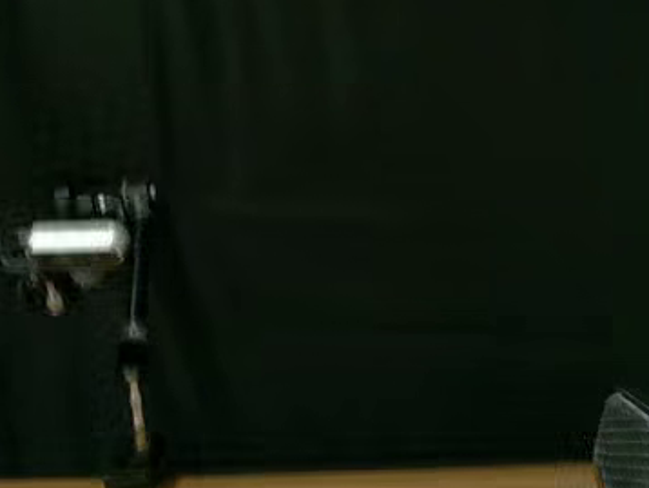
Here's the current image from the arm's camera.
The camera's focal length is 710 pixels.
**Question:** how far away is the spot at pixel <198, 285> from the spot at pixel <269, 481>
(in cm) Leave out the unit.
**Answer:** 22.4

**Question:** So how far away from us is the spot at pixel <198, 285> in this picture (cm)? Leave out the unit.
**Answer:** 80.0

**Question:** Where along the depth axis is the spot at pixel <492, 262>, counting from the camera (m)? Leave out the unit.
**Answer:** 0.769

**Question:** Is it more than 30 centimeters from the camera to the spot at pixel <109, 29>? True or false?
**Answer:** True.

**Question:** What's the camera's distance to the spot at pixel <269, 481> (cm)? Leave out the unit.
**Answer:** 70.4

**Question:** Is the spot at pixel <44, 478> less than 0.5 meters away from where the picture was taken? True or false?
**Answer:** False.

